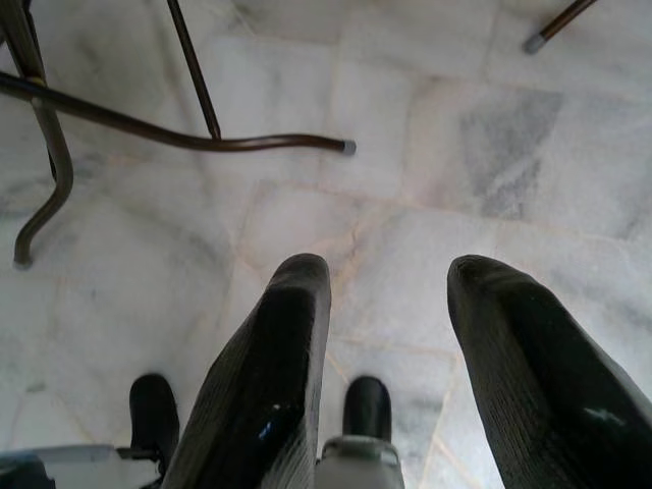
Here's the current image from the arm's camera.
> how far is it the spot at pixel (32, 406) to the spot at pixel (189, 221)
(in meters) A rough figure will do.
0.40 meters
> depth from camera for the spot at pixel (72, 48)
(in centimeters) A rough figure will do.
89 centimeters
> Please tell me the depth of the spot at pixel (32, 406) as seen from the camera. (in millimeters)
691 millimeters
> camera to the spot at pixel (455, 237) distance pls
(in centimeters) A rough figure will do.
68 centimeters
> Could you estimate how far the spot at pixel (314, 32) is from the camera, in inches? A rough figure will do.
32 inches
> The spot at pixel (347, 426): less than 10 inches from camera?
No
